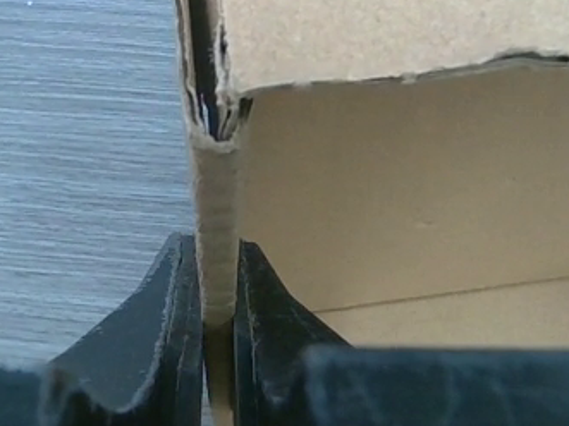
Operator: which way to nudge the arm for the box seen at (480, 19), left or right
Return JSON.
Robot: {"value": "right"}
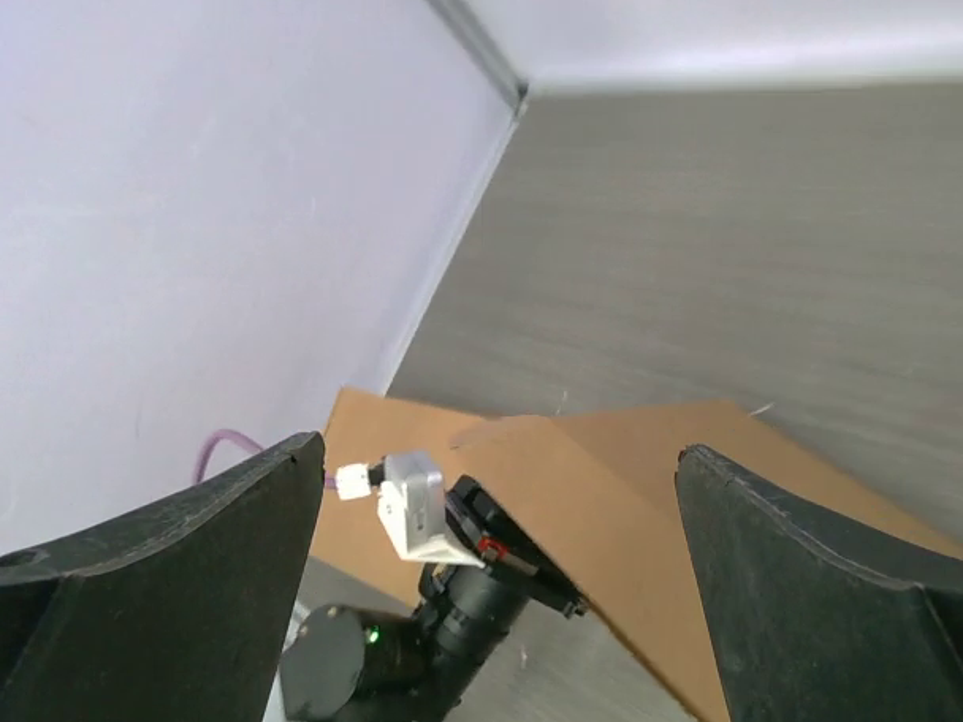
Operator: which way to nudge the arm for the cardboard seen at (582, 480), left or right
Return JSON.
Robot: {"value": "right"}
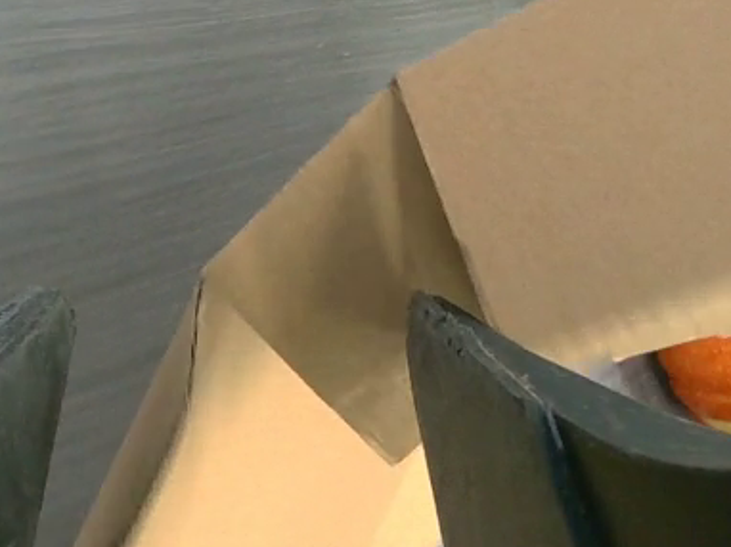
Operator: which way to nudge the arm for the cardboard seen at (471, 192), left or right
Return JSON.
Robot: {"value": "right"}
